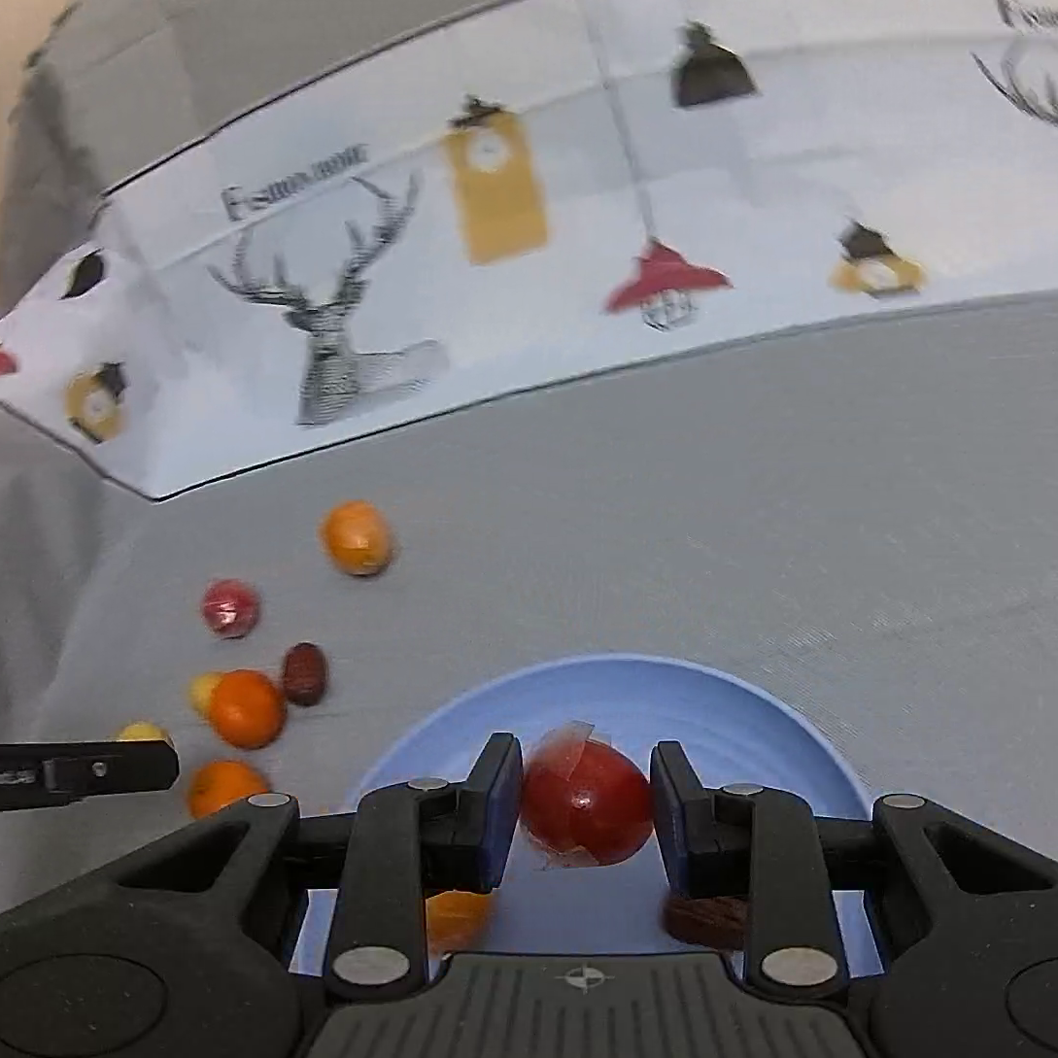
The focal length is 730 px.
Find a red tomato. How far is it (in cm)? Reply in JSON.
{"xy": [585, 795], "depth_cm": 13.9}
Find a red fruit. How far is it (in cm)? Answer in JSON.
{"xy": [229, 606], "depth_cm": 35.6}
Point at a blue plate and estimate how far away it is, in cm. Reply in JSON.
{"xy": [736, 730], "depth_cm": 23.9}
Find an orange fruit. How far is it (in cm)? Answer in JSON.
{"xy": [245, 703], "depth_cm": 30.3}
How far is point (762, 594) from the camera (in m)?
0.291
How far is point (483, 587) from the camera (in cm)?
34.0
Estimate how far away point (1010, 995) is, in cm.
4.7
